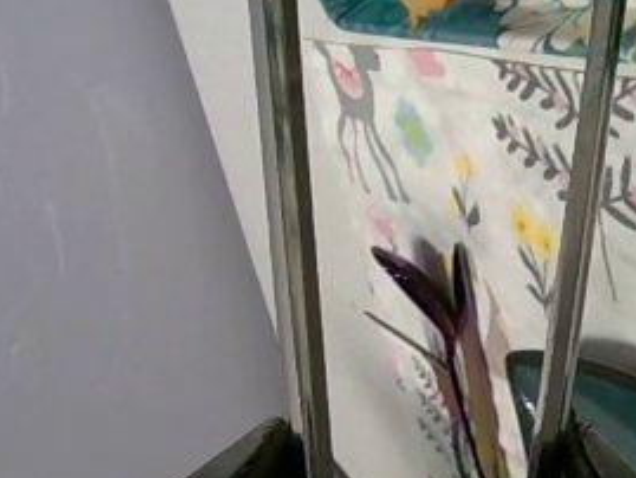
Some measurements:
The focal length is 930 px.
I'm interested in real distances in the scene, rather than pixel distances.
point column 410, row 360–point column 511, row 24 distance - 25.6 cm
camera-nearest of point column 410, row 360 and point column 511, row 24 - point column 511, row 24
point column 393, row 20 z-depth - 32.0 cm
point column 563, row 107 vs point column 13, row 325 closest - point column 563, row 107
